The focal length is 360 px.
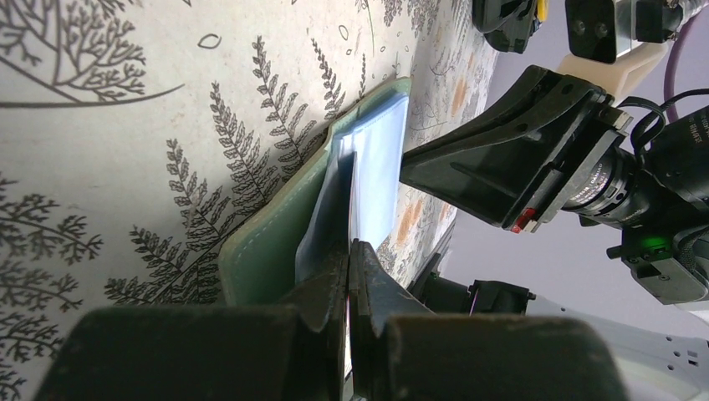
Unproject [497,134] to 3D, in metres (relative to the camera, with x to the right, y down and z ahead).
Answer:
(0.086, -0.043, 0.219)

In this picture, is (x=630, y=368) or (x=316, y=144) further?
(x=630, y=368)

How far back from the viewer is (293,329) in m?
0.034

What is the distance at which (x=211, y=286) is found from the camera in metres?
0.107

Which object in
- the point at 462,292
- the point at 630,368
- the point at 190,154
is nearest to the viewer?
the point at 190,154

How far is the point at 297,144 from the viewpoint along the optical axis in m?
0.129

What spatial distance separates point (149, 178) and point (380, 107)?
0.129m

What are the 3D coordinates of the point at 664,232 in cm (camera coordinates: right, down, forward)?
(23.1, 2.1, 26.6)

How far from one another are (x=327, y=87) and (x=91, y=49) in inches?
3.35

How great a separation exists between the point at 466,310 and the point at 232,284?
457 mm

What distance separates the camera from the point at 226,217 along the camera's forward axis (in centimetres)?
10.5

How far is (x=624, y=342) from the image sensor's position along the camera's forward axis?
42.0 cm

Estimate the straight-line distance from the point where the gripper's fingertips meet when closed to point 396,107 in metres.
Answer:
0.085

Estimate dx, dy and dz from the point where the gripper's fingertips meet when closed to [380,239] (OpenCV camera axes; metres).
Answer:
(0.018, 0.003, 0.079)

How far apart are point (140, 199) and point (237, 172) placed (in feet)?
0.100

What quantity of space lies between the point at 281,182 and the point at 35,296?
7.4 centimetres

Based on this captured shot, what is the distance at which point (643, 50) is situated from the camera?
0.213 meters

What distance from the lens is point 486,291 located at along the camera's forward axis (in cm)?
50.4

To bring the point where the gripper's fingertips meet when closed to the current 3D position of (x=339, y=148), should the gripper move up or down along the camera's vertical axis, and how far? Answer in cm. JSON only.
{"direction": "up", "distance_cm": 4.2}

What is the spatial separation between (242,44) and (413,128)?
0.192m

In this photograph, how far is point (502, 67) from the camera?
0.732 metres

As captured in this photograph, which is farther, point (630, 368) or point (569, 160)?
point (630, 368)

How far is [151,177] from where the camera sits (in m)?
0.078

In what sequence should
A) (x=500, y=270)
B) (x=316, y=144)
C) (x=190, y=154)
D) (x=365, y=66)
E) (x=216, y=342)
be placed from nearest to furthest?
1. (x=216, y=342)
2. (x=190, y=154)
3. (x=316, y=144)
4. (x=365, y=66)
5. (x=500, y=270)

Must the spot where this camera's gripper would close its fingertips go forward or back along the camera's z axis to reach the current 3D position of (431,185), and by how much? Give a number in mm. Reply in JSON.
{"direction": "forward", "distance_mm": 86}

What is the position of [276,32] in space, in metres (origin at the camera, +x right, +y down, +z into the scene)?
(-0.023, -0.049, 0.102)

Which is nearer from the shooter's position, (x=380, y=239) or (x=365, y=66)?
(x=365, y=66)
